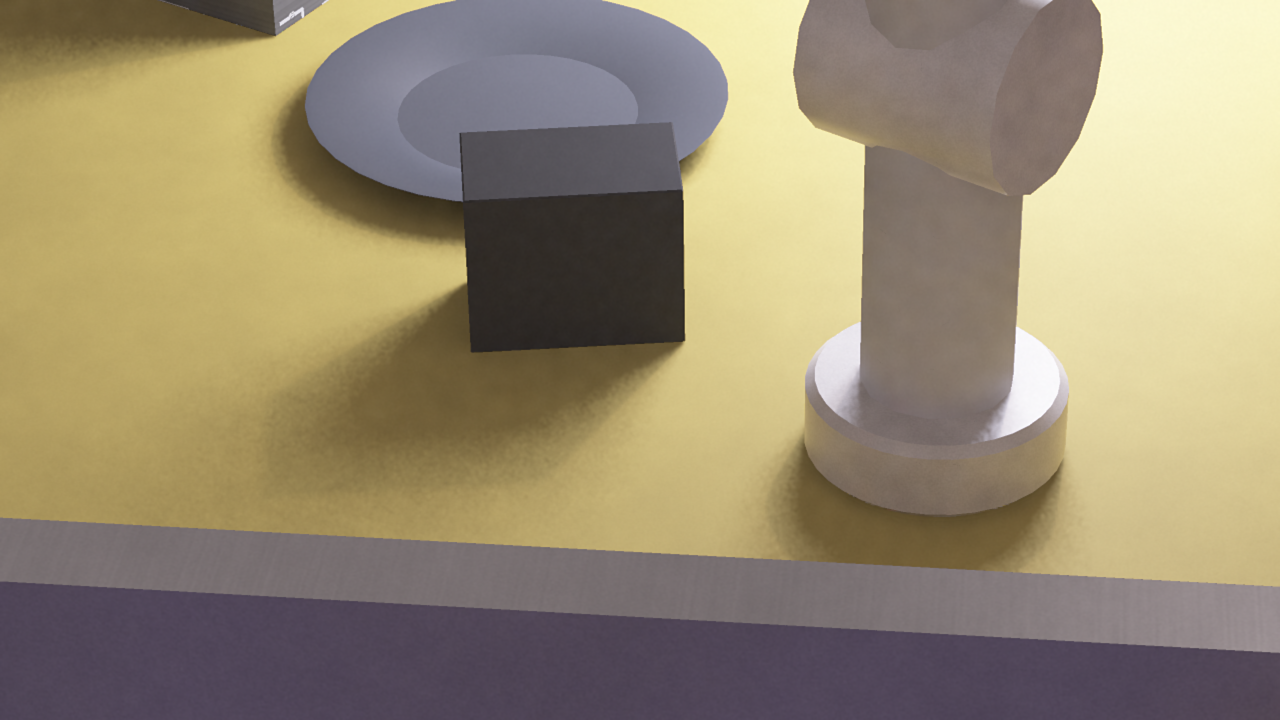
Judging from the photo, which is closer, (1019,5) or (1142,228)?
(1019,5)

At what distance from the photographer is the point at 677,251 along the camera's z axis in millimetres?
1473

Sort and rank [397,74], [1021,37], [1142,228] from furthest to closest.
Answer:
[397,74] → [1142,228] → [1021,37]

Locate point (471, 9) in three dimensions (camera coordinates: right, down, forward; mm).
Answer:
(-84, -174, 1726)

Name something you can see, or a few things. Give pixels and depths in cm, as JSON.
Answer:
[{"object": "plate", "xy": [505, 81], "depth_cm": 168.4}]

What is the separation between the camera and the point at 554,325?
1.49 meters

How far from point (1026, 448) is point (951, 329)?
59mm

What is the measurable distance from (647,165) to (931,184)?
183 millimetres

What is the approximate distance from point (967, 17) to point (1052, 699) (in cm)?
66.1

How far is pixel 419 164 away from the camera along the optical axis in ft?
5.28

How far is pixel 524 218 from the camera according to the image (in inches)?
57.44

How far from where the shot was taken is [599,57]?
1.70 m

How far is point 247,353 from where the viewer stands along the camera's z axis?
1498mm

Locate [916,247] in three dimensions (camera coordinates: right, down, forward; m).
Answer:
(0.107, -0.044, 1.346)

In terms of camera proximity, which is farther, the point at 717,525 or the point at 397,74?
the point at 397,74

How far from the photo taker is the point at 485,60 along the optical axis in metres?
1.70

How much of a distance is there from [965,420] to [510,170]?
229 millimetres

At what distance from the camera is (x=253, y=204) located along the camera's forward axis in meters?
1.60
